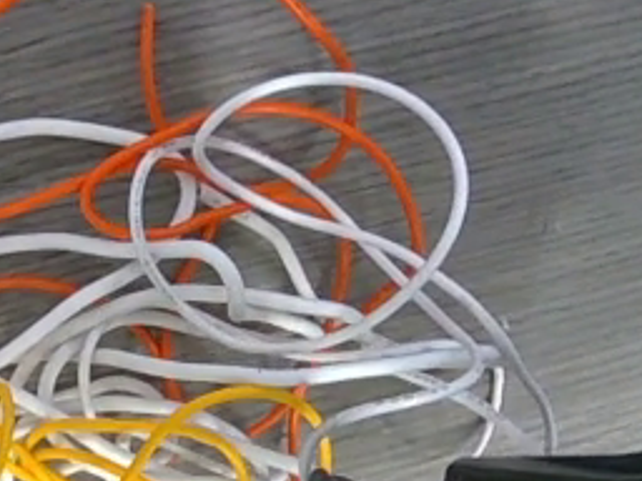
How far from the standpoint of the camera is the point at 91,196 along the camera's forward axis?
163mm

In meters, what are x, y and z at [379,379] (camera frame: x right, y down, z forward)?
(0.012, 0.028, 0.203)

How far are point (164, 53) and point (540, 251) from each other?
0.280 ft

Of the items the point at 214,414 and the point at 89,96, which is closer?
the point at 89,96

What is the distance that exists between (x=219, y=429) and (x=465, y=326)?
5.4 centimetres

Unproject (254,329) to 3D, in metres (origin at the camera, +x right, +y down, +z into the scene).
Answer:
(-0.013, 0.017, 0.189)

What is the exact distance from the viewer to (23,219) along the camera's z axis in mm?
166

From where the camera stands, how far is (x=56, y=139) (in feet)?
0.535

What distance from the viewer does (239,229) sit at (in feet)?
0.591

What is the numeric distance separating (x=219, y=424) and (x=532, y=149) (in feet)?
0.254

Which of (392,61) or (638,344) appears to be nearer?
(392,61)

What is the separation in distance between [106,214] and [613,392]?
120 millimetres

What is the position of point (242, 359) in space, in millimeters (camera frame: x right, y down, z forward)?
(-15, 23, 190)

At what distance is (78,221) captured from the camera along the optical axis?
6.68 inches

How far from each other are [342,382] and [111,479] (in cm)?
5.1

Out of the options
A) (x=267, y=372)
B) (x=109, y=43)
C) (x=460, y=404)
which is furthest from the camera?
(x=460, y=404)

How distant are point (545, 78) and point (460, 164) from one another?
21mm

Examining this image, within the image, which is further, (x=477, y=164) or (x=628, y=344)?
(x=628, y=344)

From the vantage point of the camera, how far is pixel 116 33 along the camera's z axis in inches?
6.31

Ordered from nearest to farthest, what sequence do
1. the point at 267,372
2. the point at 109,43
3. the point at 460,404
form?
the point at 109,43 → the point at 267,372 → the point at 460,404

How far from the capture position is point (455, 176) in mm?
187

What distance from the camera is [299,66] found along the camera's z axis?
6.80 inches

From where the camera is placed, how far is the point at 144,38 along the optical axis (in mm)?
160
